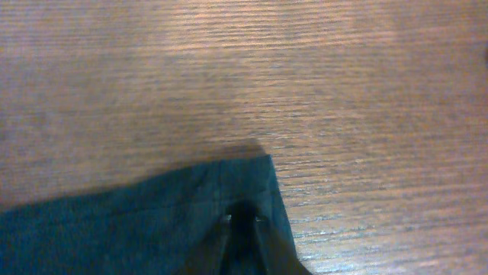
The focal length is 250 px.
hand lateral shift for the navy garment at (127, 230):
Left: 2 inches.
